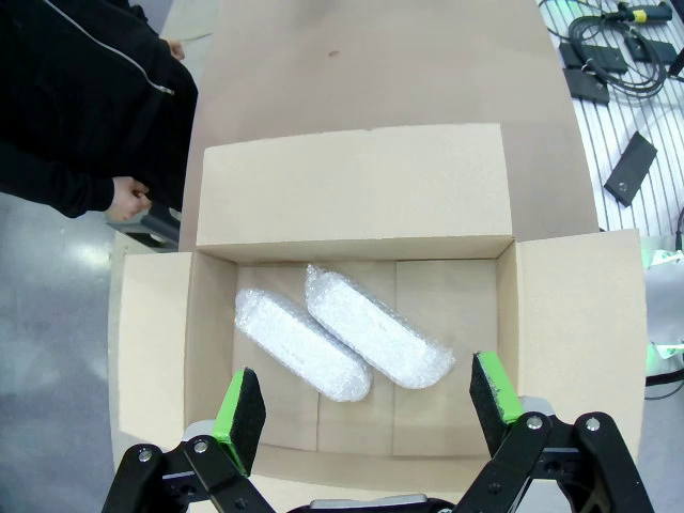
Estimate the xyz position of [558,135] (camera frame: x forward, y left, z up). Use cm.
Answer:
(45.9, -30.1, 17.3)

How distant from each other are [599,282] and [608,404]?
115mm

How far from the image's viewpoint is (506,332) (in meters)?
0.40

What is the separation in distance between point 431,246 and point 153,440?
1.318 ft

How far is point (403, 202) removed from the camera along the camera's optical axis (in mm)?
379

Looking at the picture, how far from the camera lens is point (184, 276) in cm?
42.0

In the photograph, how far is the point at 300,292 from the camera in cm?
49.1

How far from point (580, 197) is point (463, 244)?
205 millimetres

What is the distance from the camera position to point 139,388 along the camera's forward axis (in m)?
0.41

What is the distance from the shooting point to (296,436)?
0.46m

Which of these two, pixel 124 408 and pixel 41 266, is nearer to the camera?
pixel 124 408

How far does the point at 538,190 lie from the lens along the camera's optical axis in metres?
0.45

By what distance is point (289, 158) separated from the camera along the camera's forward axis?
1.348 feet

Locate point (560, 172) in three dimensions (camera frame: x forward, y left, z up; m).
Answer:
(0.451, -0.293, 0.117)

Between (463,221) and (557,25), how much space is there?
0.64m

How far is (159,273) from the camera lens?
0.43m

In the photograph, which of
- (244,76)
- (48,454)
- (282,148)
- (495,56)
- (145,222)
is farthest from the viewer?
(48,454)

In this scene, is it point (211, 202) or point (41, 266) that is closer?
point (211, 202)

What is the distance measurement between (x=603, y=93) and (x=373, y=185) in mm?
564

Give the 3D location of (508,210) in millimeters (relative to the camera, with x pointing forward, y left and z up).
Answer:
(356, -164, 49)

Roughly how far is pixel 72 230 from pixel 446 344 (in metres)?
2.16

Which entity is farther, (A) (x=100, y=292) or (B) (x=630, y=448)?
(A) (x=100, y=292)

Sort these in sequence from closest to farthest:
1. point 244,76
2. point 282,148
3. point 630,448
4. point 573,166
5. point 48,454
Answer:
point 630,448 → point 282,148 → point 573,166 → point 244,76 → point 48,454
